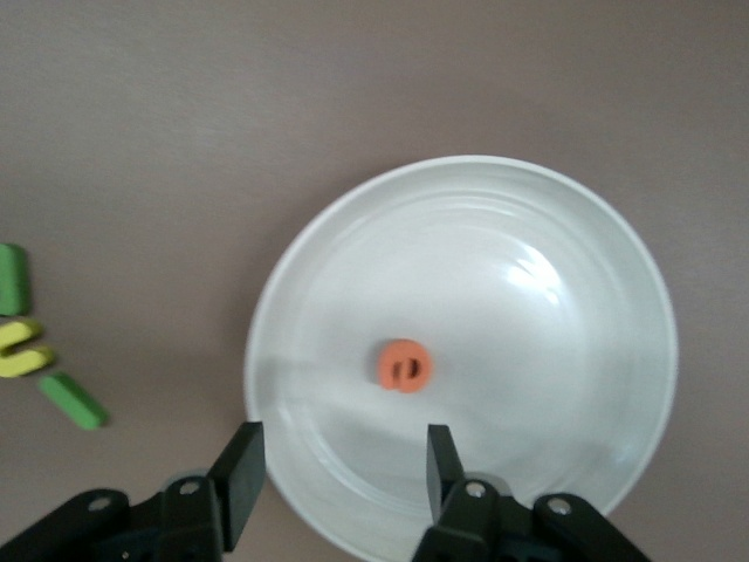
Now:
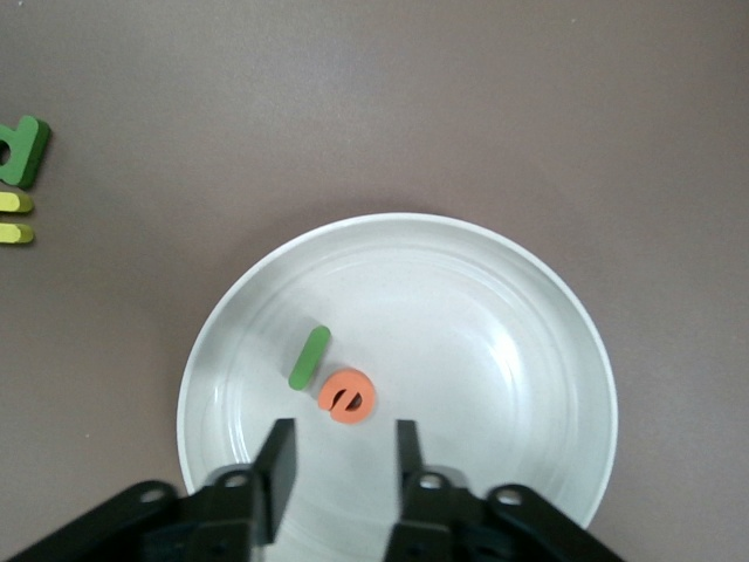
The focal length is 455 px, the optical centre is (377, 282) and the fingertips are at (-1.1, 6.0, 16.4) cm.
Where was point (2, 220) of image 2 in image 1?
[19, 350]
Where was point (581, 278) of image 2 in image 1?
[570, 163]
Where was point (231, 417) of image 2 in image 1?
[307, 433]
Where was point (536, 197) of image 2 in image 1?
[496, 106]
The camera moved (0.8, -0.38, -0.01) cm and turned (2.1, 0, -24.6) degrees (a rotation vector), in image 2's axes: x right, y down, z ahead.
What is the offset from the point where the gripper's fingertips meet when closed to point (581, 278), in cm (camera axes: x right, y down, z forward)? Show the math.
Same point in image 1: (570, 163)
Lens distortion: small, but there's too little parallax to triangulate reliably
Depth by eye ≈ 22.3 cm
Right of the camera = (x − centre x) × depth / focal length = (581 − 377) × 22.3 / 455 = 10.0 cm
Down from the camera = (y − centre y) × depth / focal length = (278 − 282) × 22.3 / 455 = -0.2 cm
From the fingertips = (right, down, depth) − fingertips = (10.0, -0.2, 22.3) − (-1.1, 6.0, 16.4) = (11.1, -6.2, 5.9) cm
Between the fingers? no
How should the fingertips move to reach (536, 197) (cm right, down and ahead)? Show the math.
Same point in image 1: (496, 106)
Lens distortion: small
With the camera's turn undone = (496, 106) rotated by (-2.1, 0, 24.6) degrees = (553, 189)
Disparity in x = 553 − 536 = 17 px
Pixels from centre = 553 − 377 = 176 px
Depth = (focal length × move right − pixels from centre × move ahead) / disparity = (455 × 0.8 − 176 × (-0.01)) / 17 = (364 − (-1.76)) / 17 = 365.76 / 17 = 21.5 cm
Right of the camera = (x − centre x) × depth / focal length = (536 − 377) × 21.5 / 455 = 7.5 cm
Down from the camera = (y − centre y) × depth / focal length = (197 − 282) × 21.5 / 455 = -4.0 cm
From the fingertips = (right, down, depth) − fingertips = (7.5, -4.0, 21.5) − (-1.1, 6.0, 16.4) = (8.6, -10.0, 5.1) cm
Between the fingers? no
